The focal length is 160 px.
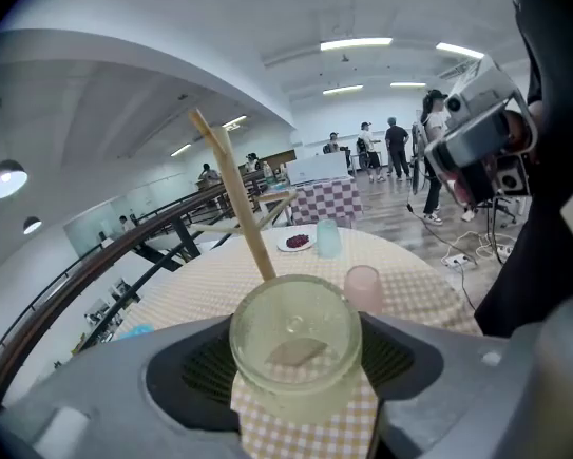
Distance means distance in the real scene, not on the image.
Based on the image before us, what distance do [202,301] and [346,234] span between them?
521 mm

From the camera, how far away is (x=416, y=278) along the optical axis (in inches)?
11.30

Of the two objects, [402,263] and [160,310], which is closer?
[402,263]

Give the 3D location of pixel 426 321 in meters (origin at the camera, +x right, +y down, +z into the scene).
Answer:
(0.248, 0.164, 0.197)

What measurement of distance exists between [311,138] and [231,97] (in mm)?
4030

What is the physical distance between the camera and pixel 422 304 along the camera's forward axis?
22.8 cm

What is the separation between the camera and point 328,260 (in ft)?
1.460

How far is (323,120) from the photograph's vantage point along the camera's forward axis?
492.7 cm

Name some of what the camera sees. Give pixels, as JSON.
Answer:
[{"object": "cup", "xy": [294, 336]}]

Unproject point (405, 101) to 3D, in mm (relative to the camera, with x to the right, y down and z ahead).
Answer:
(4116, -4682, 3947)

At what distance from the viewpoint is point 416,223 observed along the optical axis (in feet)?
5.854

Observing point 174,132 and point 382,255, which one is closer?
point 382,255

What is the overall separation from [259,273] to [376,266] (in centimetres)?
33.8

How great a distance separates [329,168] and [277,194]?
61.8cm

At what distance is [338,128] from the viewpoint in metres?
4.947

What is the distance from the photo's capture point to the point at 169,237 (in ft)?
15.277

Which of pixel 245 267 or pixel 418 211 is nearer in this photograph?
pixel 245 267

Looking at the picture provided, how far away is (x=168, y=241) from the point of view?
15.505 ft
